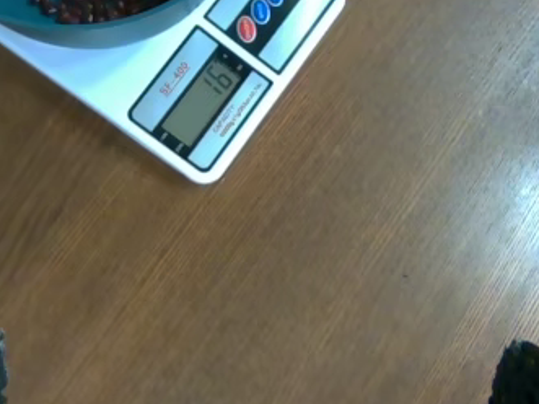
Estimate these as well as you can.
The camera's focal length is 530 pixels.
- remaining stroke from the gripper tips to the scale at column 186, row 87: 22.2 cm
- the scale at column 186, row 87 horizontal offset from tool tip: left: 4.1 cm
